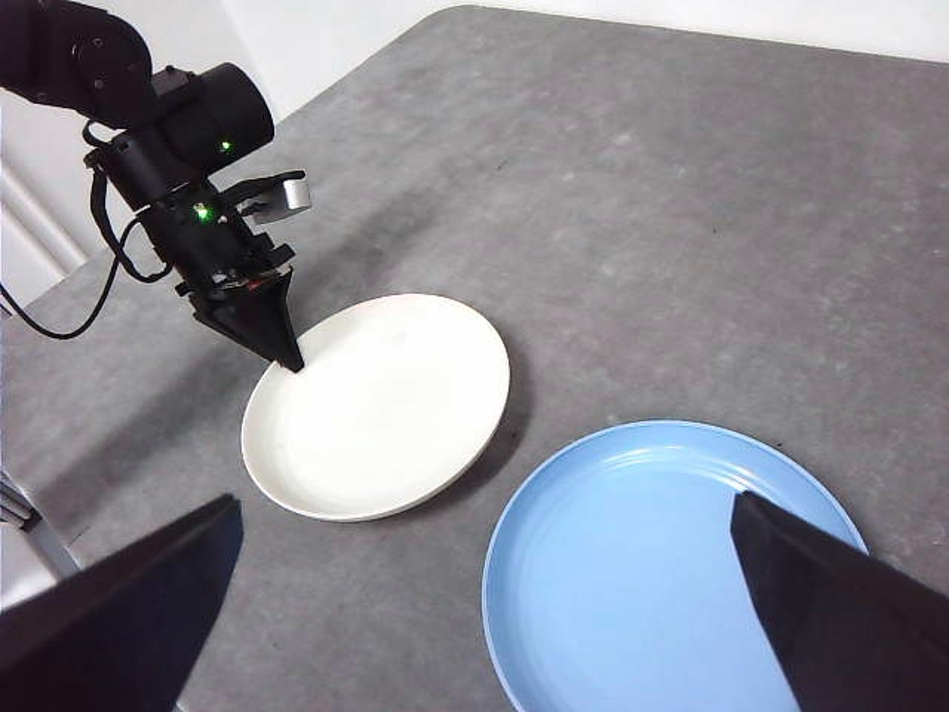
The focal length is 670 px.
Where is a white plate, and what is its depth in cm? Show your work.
Position in the image: (393, 407)
Edge pixels: (249, 472), (503, 345)
Size in the image = sqrt((503 - 249)^2 + (472 - 345)^2) = 284 px
True size ≈ 19.4 cm
Depth = focal length * true size / size in the image = 670 * 19.4 / 284 = 45.8 cm
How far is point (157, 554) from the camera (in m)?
0.098
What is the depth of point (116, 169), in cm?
42.8
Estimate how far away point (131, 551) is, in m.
0.099
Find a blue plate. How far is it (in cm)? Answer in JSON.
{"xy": [617, 604], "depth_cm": 36.6}
